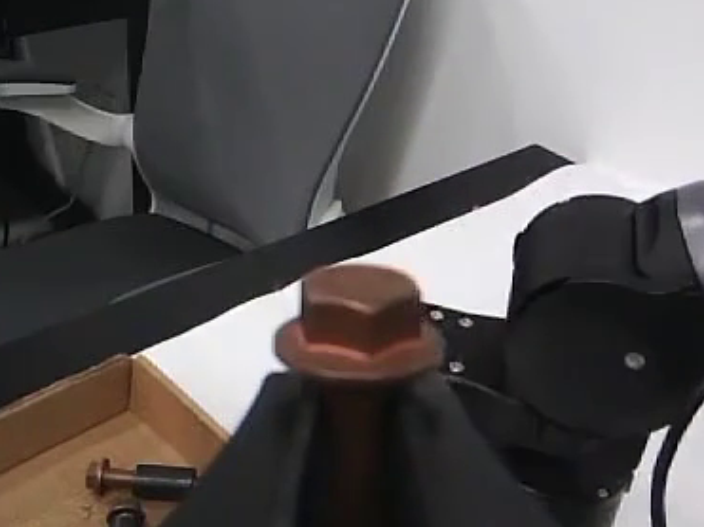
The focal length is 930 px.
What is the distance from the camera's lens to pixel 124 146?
54.63 inches

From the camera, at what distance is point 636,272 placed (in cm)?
31.9

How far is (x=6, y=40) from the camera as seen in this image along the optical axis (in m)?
1.298

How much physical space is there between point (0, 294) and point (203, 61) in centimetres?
38.9

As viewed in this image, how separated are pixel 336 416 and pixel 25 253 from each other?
124.8 cm

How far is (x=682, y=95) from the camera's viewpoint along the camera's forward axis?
2.788ft

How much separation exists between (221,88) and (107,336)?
556mm

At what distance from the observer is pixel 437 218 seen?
2.735 feet

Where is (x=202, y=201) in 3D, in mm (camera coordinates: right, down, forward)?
(-200, -83, 1247)

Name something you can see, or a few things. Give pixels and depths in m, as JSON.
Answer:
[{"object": "copper bolt", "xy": [348, 327], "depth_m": 0.101}]

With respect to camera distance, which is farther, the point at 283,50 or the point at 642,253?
the point at 283,50

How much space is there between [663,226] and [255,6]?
84.9cm

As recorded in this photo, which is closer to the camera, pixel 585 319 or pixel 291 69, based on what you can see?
pixel 585 319

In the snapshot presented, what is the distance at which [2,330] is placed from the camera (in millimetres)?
1127

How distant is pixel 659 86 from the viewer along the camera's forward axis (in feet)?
2.834

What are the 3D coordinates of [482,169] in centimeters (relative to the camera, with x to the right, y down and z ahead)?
(12.9, -9.3, 91.8)

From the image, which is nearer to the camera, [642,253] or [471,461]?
[471,461]

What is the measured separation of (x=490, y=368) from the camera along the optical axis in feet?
1.175
